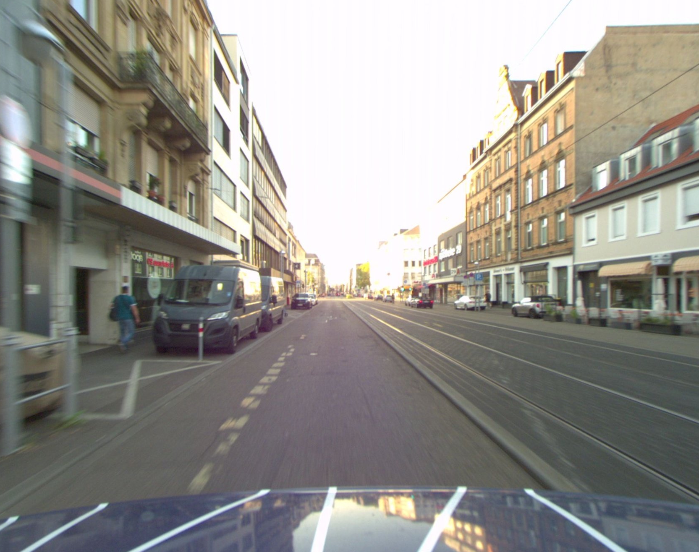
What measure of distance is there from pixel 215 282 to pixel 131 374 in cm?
344

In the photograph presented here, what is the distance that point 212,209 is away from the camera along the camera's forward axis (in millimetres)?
20398

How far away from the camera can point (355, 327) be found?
60.6 ft

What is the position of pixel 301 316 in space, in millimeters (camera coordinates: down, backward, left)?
(3004, -27809, 4234)

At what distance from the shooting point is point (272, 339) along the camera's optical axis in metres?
14.2

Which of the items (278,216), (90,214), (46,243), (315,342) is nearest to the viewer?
(46,243)

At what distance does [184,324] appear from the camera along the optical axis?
901 centimetres

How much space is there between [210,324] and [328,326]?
34.5 feet

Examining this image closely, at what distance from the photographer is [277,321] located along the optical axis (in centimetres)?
1821

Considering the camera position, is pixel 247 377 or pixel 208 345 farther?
pixel 208 345

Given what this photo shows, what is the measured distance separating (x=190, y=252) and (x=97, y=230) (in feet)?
22.8

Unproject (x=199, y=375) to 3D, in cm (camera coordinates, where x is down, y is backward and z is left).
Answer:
(208, -771, 333)

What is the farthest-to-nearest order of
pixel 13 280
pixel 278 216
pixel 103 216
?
pixel 278 216 → pixel 103 216 → pixel 13 280

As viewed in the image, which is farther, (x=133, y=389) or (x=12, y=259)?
(x=12, y=259)

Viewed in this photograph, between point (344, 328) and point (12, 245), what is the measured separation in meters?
13.1

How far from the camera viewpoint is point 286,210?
54.0 meters

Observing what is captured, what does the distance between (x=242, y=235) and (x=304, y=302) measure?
12604 millimetres

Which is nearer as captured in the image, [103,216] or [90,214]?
[90,214]

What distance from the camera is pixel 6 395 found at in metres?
3.40

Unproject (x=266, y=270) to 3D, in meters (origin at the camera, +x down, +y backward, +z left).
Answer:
(-0.46, -31.57, 7.69)

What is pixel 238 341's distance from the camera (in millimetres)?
10496

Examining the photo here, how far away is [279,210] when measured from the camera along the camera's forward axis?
4721 cm

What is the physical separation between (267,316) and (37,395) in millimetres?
11481
